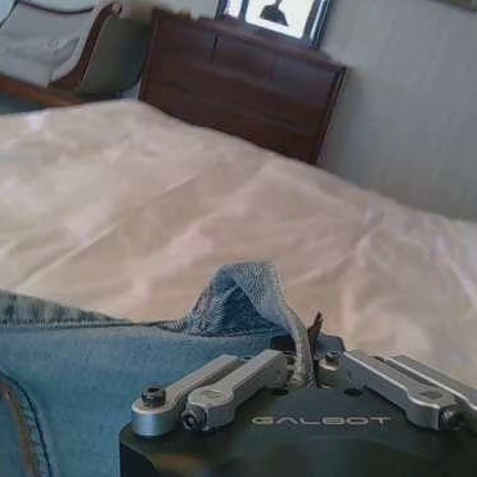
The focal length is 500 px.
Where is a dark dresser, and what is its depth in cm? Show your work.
Position in the image: (266, 90)
Opposite edges: (148, 51), (331, 112)
Size in the image = √((331 - 148)² + (112 - 51)²) = 193 px
Actual size ≈ 112.1 cm
Depth = focal length × actual size / size in the image = 500 × 112.1 / 193 = 290.4 cm
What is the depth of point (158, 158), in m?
1.09
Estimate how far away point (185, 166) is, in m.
1.09
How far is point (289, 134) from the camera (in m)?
2.90
